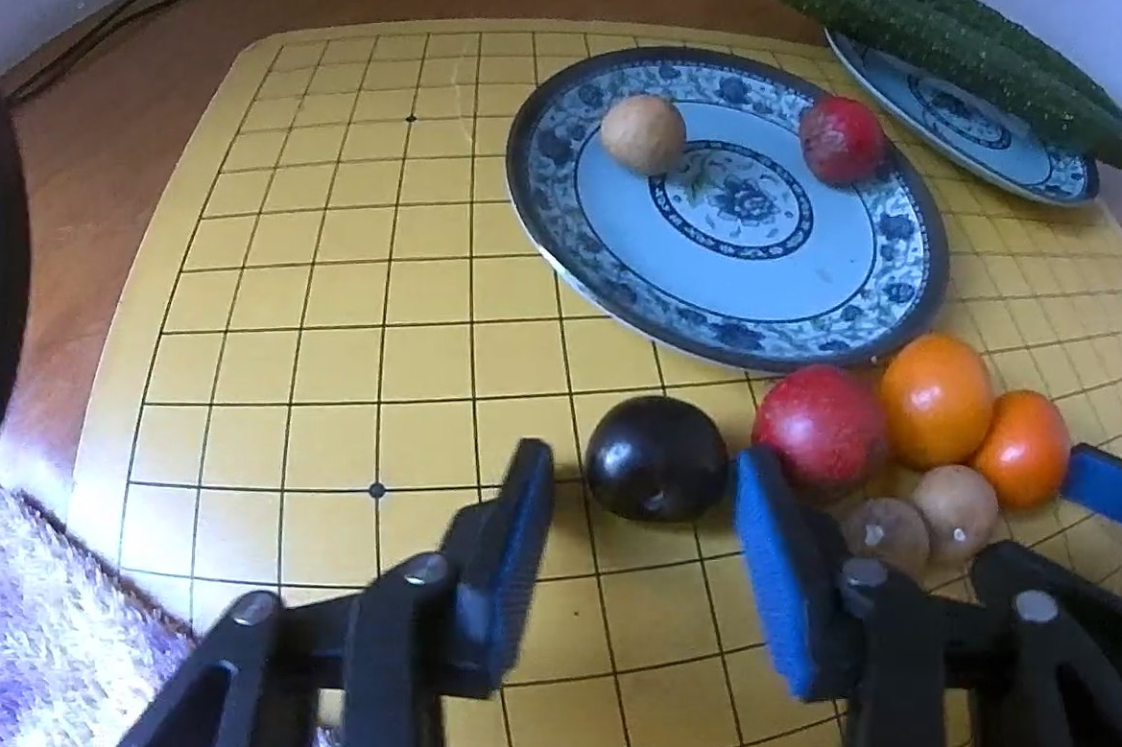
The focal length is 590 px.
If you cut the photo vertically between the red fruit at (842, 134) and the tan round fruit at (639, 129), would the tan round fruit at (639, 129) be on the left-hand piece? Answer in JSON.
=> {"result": "yes"}
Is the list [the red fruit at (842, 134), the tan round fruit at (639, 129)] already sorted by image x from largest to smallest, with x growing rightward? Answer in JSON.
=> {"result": "yes"}
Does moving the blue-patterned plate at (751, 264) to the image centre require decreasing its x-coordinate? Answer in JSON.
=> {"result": "yes"}
